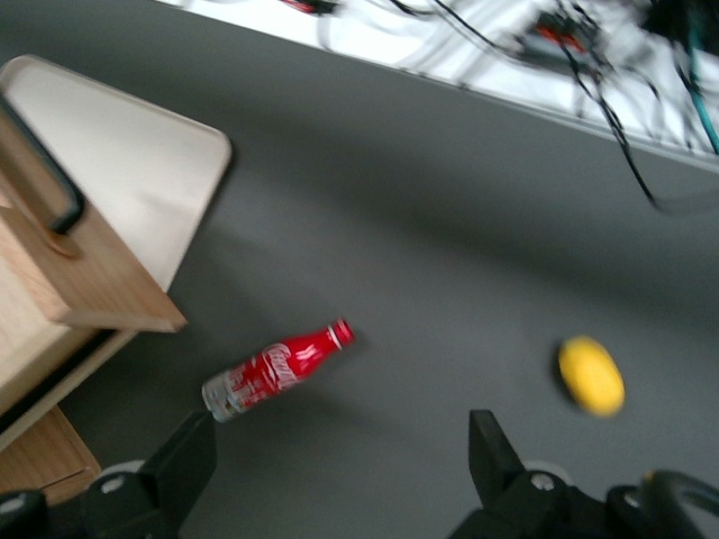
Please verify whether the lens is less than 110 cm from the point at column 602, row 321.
Yes.
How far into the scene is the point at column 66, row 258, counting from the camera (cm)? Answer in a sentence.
The point at column 66, row 258 appears at a camera distance of 30.1 cm.
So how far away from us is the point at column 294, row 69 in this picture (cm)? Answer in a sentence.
The point at column 294, row 69 appears at a camera distance of 59.2 cm.
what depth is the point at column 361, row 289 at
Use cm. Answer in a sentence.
From the viewpoint of this photo, the point at column 361, row 289 is 55.0 cm away.
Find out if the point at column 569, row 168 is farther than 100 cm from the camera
No.
